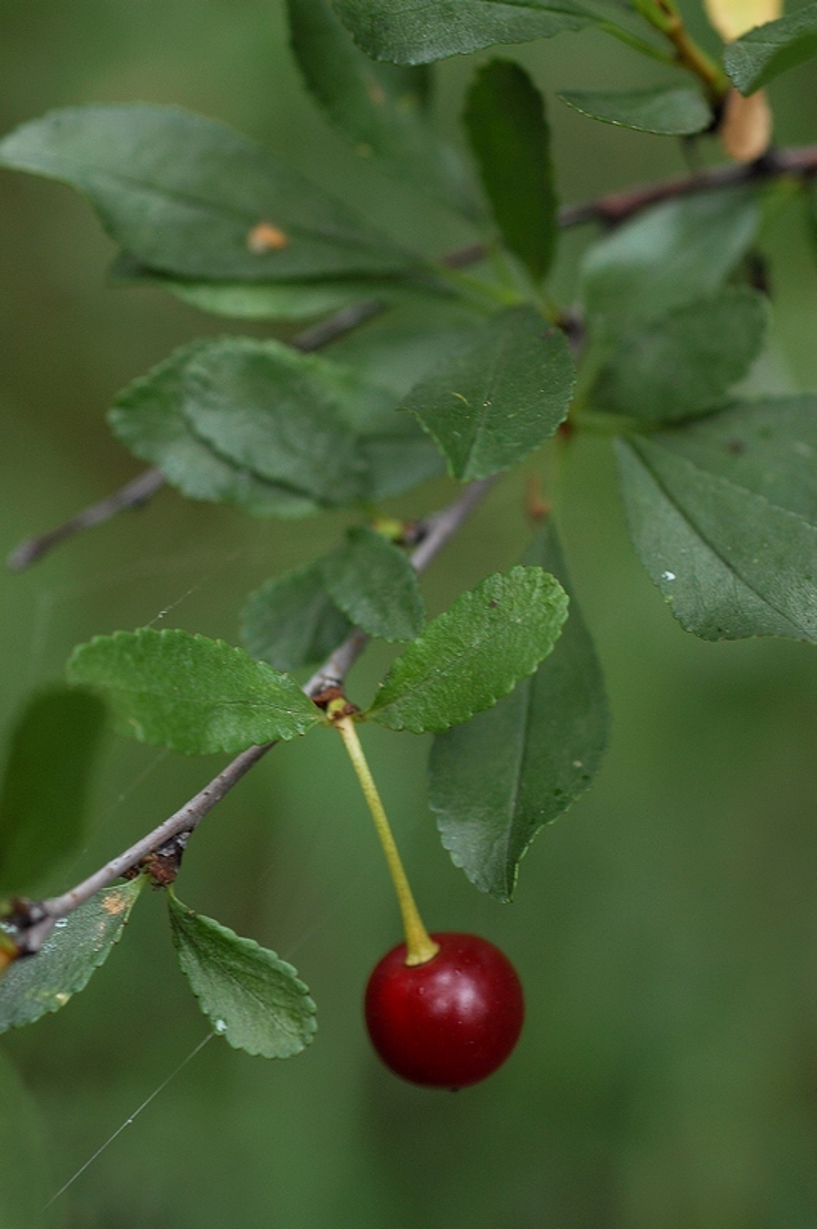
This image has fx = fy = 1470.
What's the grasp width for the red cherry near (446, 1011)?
0.015 metres

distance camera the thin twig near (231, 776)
0.131 metres

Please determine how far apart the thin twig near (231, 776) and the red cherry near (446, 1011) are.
0.033 metres

